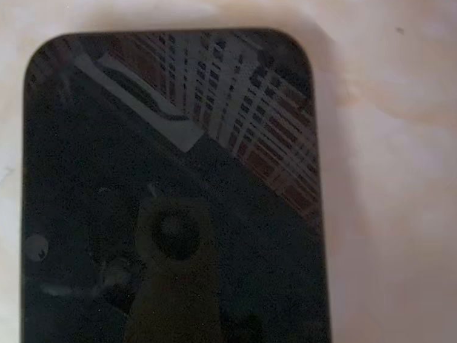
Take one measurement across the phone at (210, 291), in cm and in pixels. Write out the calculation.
Actual span ≈ 6.9 cm
Endpoints: (21, 293), (326, 291)
Apparent span = √((326 − 21)² + (293 − 291)²) = 305 px
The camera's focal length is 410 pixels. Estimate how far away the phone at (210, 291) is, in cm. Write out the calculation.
Distance = focal length × actual span ÷ apparent span = 410 × 6.9 ÷ 305 = 9.3 cm
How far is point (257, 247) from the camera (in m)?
0.094
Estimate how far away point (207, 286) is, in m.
0.093
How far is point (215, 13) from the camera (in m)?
0.118
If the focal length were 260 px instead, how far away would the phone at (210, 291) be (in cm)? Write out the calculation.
Distance = focal length × actual span ÷ apparent span = 260 × 6.9 ÷ 305 = 5.9 cm
